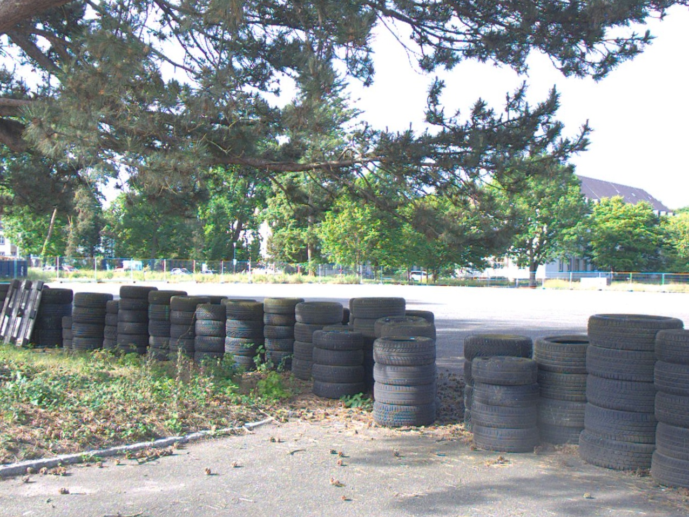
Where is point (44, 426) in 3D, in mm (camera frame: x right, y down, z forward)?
(-2408, 1286, 6926)

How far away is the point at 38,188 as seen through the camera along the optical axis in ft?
49.2

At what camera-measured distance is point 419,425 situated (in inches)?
334

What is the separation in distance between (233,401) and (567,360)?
11.2 ft

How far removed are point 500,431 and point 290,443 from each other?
72.1 inches

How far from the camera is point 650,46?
9.38 m

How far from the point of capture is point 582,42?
914 centimetres

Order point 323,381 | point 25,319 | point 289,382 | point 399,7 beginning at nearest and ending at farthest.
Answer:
point 399,7 < point 323,381 < point 289,382 < point 25,319

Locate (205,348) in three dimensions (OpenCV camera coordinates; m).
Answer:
(-2.05, 1.26, 12.78)

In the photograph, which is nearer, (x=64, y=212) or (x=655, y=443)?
(x=655, y=443)

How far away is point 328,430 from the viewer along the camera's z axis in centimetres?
834

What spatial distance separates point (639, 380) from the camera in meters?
6.96

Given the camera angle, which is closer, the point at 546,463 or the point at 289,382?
the point at 546,463

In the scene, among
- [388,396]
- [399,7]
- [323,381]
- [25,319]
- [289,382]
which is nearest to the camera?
[399,7]

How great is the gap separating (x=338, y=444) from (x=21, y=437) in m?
2.64

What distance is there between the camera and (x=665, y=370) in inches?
261

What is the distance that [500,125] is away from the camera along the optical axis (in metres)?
11.3

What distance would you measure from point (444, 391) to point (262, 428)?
9.89 feet

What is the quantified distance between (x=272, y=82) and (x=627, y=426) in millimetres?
9741

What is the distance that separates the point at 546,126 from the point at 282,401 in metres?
5.09

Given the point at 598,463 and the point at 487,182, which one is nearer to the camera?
the point at 598,463

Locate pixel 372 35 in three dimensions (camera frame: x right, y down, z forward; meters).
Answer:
(0.14, -1.05, 4.33)

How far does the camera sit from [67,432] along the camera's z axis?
22.3 ft
